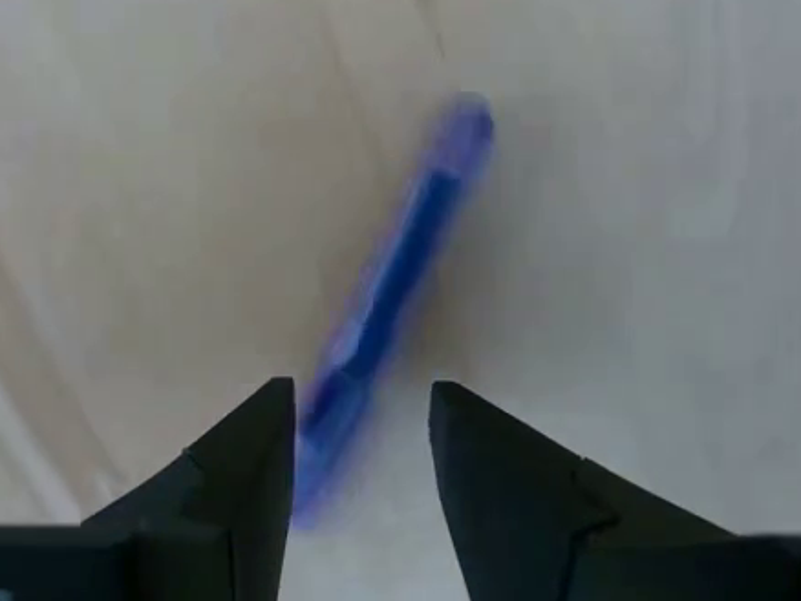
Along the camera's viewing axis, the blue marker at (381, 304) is 12 centimeters out.
